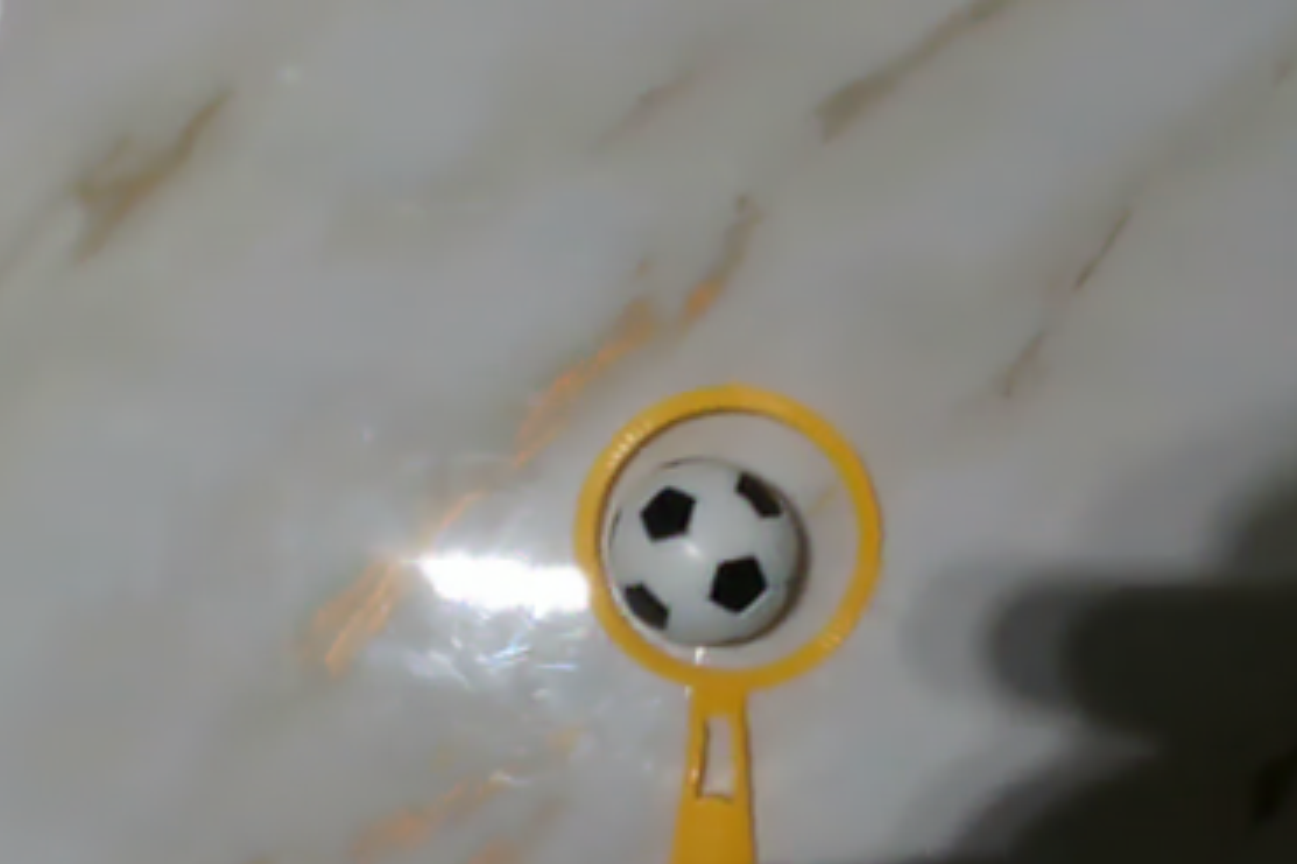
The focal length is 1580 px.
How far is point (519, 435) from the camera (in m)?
0.315
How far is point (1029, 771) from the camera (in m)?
0.308
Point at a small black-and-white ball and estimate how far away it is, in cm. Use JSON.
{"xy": [711, 547], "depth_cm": 27.8}
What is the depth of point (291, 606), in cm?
31.7
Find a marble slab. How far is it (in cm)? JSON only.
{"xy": [194, 418], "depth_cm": 31.9}
